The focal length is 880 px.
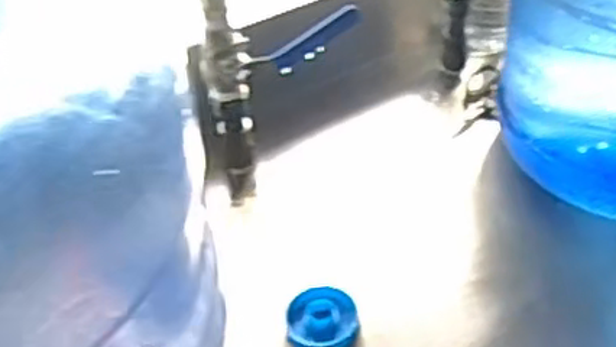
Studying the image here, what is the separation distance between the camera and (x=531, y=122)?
0.716 m

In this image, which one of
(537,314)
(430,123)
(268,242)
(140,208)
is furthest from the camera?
(430,123)

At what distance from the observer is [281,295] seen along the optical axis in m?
0.720

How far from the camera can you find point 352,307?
0.680 meters

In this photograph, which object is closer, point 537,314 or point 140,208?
point 140,208

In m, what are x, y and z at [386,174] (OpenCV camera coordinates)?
(0.074, 0.001, 0.824)

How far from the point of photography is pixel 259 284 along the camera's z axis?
0.730 metres

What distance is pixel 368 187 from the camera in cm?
81.4

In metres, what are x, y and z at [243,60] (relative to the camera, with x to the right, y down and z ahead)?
(-0.050, -0.091, 0.711)

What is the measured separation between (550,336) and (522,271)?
69 millimetres

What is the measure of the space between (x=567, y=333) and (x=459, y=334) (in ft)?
0.274

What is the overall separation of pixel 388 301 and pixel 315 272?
0.071m

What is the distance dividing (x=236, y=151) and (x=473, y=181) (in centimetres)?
21.5

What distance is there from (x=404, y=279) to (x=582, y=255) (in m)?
0.149

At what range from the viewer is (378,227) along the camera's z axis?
0.779 meters

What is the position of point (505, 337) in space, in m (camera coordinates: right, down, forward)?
(0.150, 0.125, 0.662)

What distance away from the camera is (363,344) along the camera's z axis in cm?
67.2

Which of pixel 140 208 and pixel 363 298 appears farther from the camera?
pixel 363 298

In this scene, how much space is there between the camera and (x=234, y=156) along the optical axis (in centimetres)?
79.5

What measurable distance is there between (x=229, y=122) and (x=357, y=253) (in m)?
0.157

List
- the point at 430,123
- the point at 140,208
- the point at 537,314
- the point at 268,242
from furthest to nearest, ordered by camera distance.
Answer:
the point at 430,123
the point at 268,242
the point at 537,314
the point at 140,208

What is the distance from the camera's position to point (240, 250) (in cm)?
76.1
